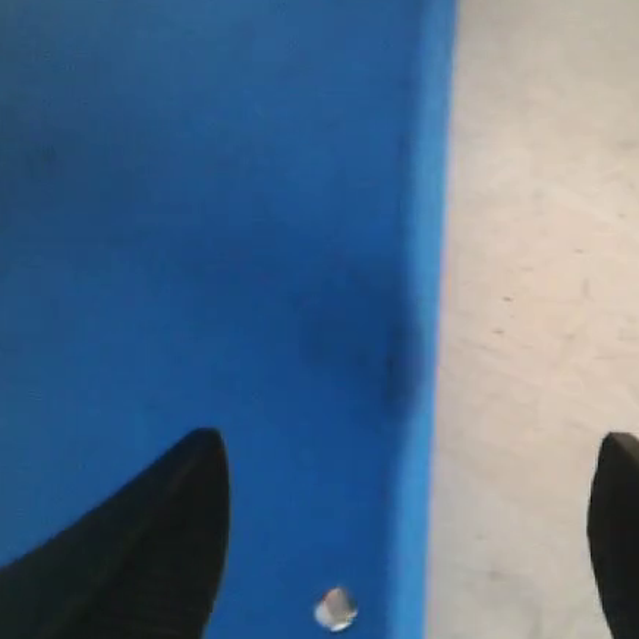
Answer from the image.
> How far should the hand move laterally to line up with the silver rivet? Tell me briefly.
Best guess: 17 mm left.
> Along the gripper's pointing direction, would the binder lie beyond a 200 mm advance? Yes or no?
no
> Would a move to the left bring the gripper in line with the binder? Yes or no?
yes
> Along the gripper's pointing direction, how far is the fingertip plane from the silver rivet? Tell me briefly.
Around 23 mm to go.
